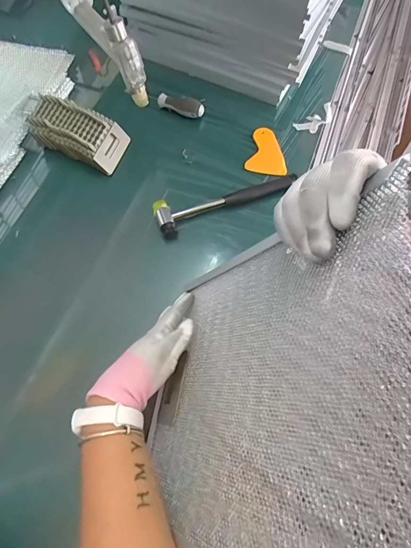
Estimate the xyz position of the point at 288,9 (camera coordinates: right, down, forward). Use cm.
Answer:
(11.9, -37.7, 48.9)

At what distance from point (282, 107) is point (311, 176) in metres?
0.492

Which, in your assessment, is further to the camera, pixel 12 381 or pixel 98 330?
pixel 98 330

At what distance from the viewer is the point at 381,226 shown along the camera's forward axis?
0.213 meters

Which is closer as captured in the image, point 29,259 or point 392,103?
point 29,259

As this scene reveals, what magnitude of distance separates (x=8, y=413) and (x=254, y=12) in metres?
0.831

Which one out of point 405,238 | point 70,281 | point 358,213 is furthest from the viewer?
point 70,281

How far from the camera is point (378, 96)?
2.935 feet

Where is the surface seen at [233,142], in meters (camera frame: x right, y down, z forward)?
(0.064, -0.300, 0.781)

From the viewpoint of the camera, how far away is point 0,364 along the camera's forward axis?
2.248ft

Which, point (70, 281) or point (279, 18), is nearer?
point (279, 18)

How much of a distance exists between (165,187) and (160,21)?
0.418 metres

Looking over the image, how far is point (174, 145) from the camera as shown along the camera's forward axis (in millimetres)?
858

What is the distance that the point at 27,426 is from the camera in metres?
0.685

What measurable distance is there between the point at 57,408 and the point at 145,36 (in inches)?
30.47

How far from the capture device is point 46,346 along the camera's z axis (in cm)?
75.2

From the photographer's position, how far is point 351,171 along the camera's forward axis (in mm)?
222

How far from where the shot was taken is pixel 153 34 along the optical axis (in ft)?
2.102

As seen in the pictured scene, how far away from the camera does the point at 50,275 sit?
0.767 m

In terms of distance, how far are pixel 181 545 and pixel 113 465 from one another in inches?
3.49

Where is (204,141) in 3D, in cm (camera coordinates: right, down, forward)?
(-0.2, -31.2, 80.5)

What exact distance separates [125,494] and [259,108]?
669 millimetres

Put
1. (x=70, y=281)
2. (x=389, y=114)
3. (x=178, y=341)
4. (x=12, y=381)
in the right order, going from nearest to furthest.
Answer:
(x=178, y=341) → (x=12, y=381) → (x=70, y=281) → (x=389, y=114)
